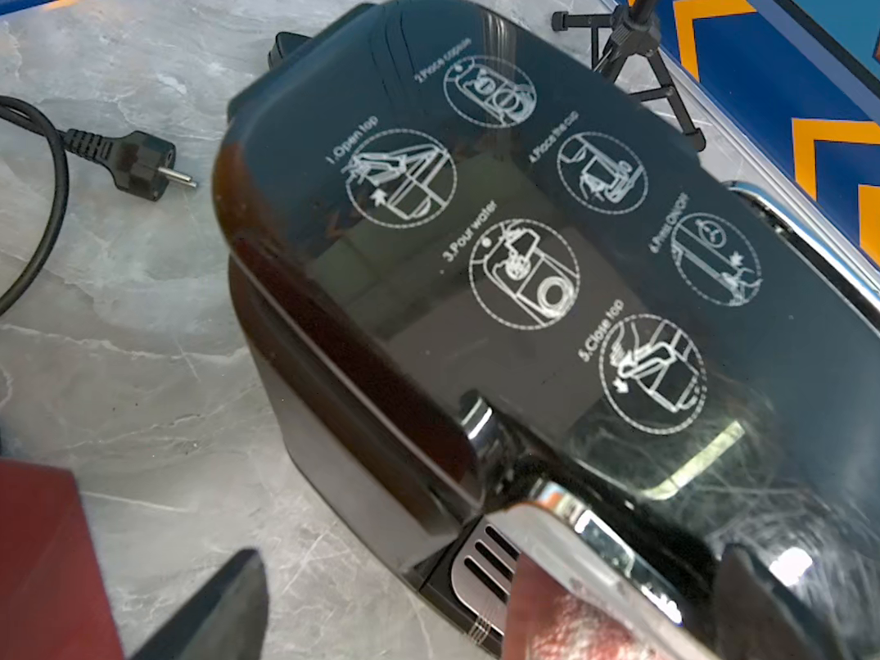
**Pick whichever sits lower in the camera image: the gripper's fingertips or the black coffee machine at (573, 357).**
the gripper's fingertips

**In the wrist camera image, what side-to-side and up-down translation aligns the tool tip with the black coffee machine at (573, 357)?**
0.6 inches to the right and 0.8 inches up

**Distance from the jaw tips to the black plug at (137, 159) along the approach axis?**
10.3 inches

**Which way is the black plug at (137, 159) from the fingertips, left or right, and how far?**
8.5 inches to the left

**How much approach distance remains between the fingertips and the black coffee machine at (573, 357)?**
1.2 inches

